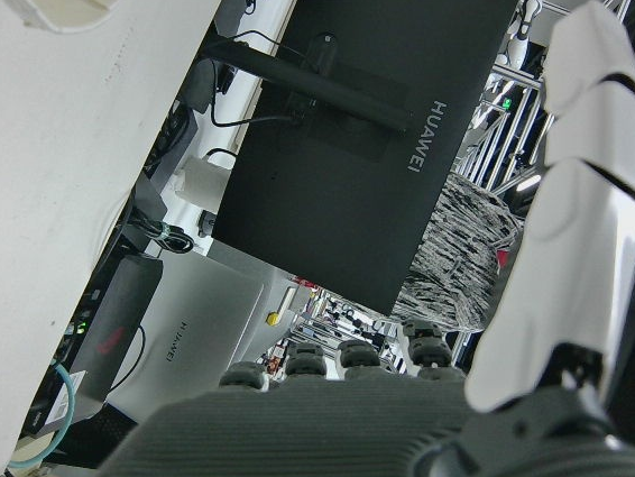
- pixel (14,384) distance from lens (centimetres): 52.3
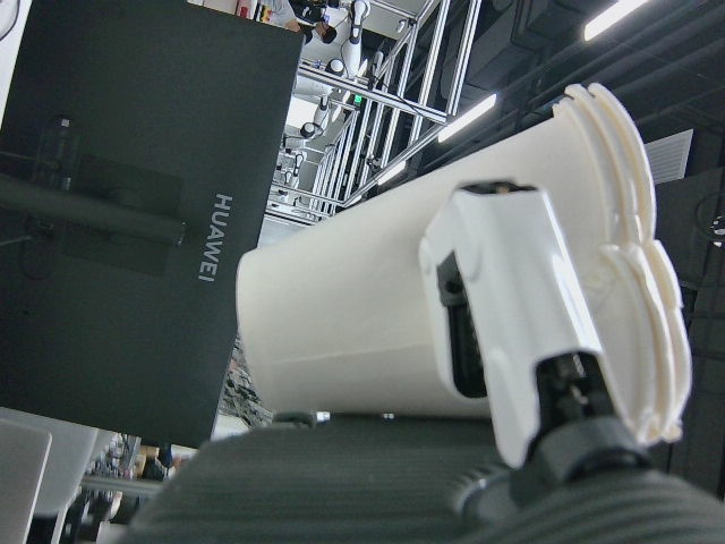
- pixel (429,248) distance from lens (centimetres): 12.9
